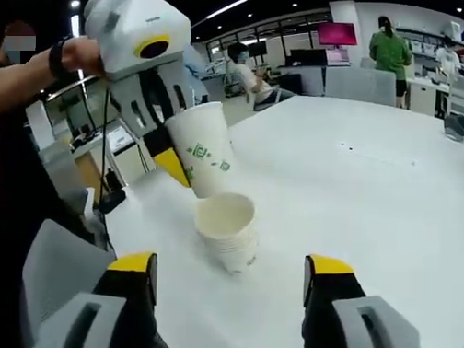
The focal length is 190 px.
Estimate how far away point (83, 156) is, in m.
1.40
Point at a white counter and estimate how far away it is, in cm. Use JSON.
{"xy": [366, 193], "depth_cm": 31.8}
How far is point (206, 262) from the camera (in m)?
0.28
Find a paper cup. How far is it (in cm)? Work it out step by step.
Position in the image: (203, 151)
Edge pixels: (191, 107), (221, 192)
Size in pixels = sqrt((221 - 191)^2 + (192 - 107)^2) = 90 px
True size: about 8.6 cm
Distance = focal length * true size / size in pixels = 190 * 8.6 / 90 = 18.2 cm
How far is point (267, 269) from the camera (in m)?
0.25
